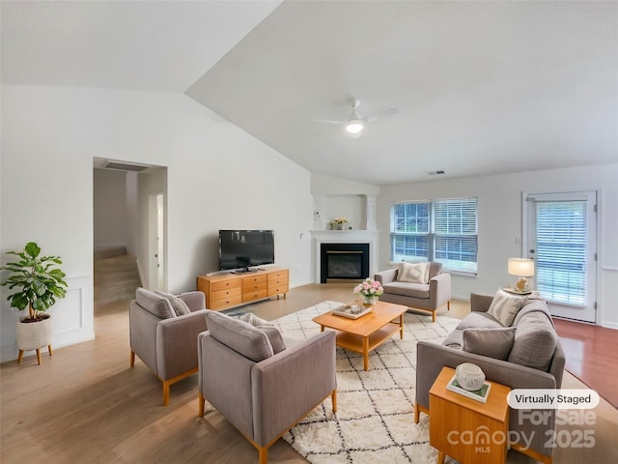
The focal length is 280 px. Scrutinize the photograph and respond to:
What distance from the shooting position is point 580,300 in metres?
4.34

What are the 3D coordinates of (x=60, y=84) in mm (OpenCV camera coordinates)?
(-2943, -1743, 3279)

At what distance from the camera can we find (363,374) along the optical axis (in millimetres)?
2752

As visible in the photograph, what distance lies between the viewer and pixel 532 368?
173cm

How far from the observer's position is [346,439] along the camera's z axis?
1.92 meters

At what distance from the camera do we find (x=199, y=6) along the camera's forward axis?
2.34m

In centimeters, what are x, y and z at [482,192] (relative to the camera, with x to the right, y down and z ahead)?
(332, -75, 531)

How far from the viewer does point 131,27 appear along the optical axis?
244cm

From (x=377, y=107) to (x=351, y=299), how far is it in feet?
11.5

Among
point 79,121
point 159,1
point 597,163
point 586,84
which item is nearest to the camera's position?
point 159,1

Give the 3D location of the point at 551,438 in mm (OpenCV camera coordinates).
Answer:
(1408, 1195, 1606)

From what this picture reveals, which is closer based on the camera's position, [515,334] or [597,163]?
[515,334]

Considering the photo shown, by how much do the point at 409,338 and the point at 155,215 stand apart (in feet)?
15.7

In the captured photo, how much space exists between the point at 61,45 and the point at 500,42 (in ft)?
12.9

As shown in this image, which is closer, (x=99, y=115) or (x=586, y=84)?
(x=586, y=84)

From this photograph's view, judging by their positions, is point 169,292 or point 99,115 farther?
point 169,292

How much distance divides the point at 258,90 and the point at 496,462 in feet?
14.2

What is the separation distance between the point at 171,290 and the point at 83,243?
1.37 meters

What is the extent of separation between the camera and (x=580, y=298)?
4.34 meters

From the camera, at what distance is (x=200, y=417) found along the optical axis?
215 cm

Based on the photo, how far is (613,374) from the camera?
281cm

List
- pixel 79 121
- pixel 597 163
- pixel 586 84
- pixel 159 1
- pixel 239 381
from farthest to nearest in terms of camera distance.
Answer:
pixel 597 163, pixel 79 121, pixel 586 84, pixel 159 1, pixel 239 381

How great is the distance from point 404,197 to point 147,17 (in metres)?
5.46
